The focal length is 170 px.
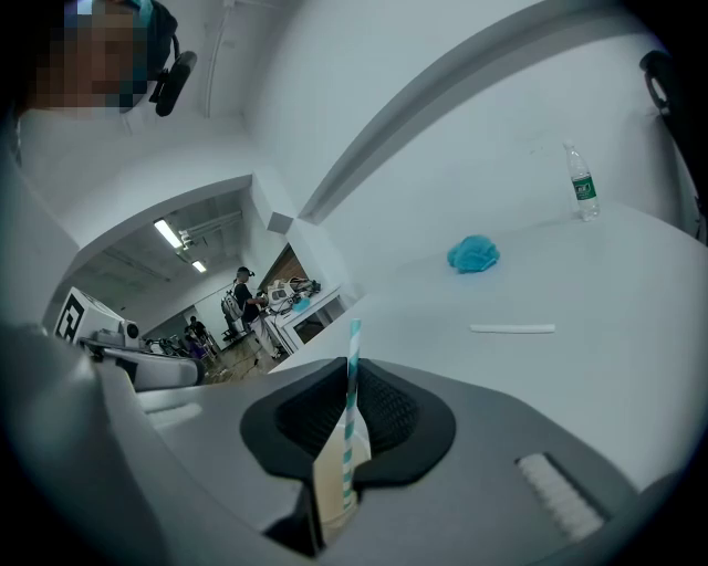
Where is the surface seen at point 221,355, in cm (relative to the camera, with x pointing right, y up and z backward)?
(-427.6, -247.4, -427.8)

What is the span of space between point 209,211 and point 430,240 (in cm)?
399.6

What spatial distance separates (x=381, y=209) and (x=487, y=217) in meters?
0.604

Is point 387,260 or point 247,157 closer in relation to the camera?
point 387,260

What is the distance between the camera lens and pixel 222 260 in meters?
4.711

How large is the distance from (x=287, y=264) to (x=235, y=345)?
4.135 metres

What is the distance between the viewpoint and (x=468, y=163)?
56.4 cm

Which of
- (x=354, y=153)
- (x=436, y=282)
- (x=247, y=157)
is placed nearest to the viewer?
(x=436, y=282)

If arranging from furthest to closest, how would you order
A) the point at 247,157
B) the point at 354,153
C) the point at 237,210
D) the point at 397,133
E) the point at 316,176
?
1. the point at 237,210
2. the point at 247,157
3. the point at 316,176
4. the point at 354,153
5. the point at 397,133

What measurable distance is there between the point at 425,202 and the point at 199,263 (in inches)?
226.60

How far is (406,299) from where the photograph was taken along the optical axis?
1.622 ft

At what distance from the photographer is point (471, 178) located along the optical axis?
59.0 cm

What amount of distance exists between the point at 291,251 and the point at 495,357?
8.112ft

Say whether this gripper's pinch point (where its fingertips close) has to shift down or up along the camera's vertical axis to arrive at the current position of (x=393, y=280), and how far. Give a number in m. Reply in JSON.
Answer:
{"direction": "up", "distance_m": 0.047}

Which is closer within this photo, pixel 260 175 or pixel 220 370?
pixel 260 175

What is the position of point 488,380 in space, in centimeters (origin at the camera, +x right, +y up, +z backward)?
(16.0, -12.2, -14.9)

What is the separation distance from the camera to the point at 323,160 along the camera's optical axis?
0.939 meters

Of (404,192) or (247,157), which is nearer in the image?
(404,192)

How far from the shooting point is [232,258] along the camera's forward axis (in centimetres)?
488.6

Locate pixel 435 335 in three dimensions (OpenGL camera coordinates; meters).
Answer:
(0.148, -0.104, -0.281)

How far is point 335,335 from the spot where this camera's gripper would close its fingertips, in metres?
0.422

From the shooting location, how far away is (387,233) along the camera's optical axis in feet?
3.468

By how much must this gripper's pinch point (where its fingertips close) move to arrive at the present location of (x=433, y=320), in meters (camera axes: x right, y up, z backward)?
(0.173, -0.034, -0.222)

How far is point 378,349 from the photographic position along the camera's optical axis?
0.333m

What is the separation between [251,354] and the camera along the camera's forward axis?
10.549 feet

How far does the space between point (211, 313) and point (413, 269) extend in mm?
6154

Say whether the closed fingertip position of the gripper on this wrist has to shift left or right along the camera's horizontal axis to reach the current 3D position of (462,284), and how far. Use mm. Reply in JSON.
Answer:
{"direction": "right", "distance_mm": 286}
